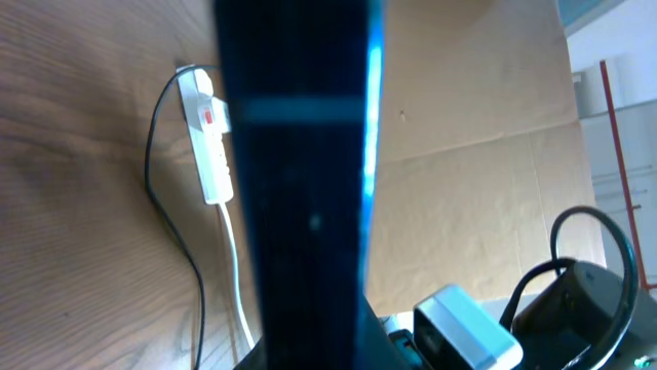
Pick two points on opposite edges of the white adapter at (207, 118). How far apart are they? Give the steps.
Physical size ≈ 19.8 cm
Endpoints: (196, 69), (226, 201)
Apparent size = √((226 - 196)² + (201 - 69)²) = 135 px
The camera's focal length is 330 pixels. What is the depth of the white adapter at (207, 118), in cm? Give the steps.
Distance = focal length × physical size / apparent size = 330 × 19.8 / 135 = 48.4 cm
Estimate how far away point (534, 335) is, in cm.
19.8
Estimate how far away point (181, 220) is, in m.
0.42
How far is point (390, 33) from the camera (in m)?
0.82
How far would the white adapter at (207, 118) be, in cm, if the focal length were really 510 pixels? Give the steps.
Distance = focal length × physical size / apparent size = 510 × 19.8 / 135 = 74.8 cm
